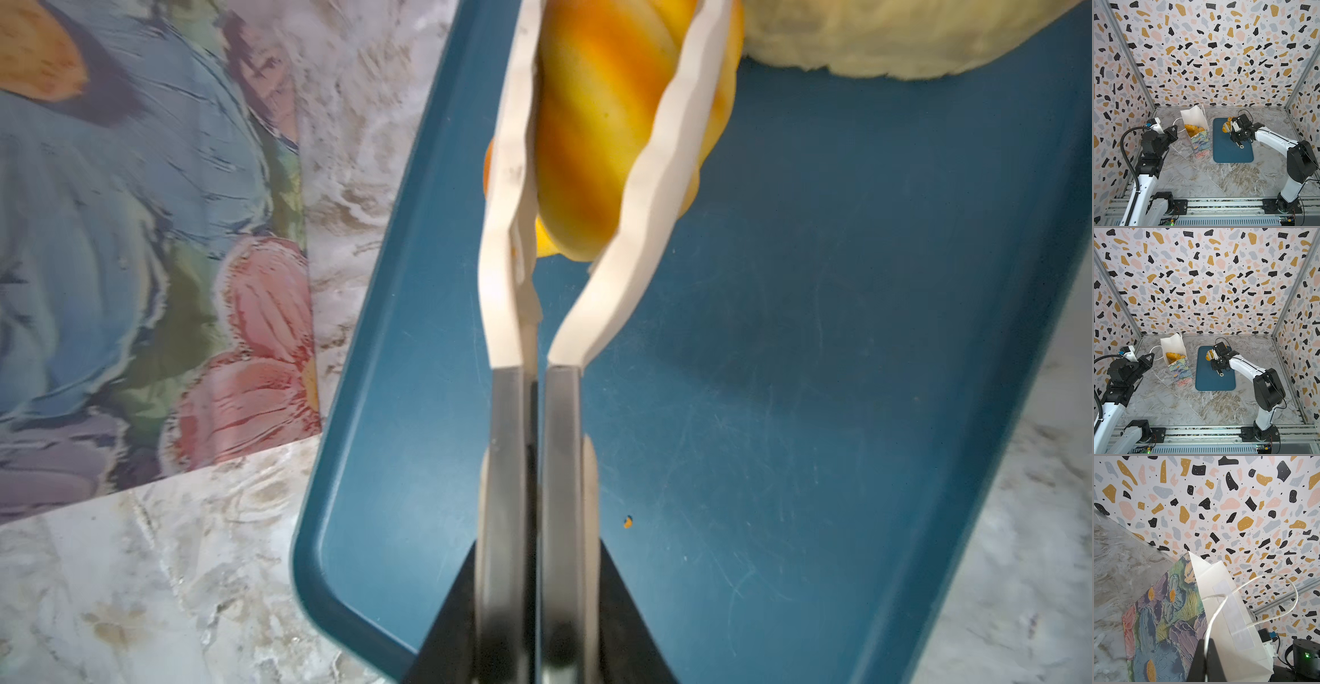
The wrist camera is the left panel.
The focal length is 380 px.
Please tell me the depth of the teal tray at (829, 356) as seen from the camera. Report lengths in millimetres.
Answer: Roughly 160 millimetres.
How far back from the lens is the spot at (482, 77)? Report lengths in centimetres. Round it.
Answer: Roughly 20 centimetres.
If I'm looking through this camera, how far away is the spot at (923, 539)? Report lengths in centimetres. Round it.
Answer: Roughly 15 centimetres.
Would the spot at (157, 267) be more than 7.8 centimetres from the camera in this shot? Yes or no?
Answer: Yes.
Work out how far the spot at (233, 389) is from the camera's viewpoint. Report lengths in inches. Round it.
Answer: Roughly 7 inches.
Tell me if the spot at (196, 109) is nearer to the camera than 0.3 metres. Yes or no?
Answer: Yes.
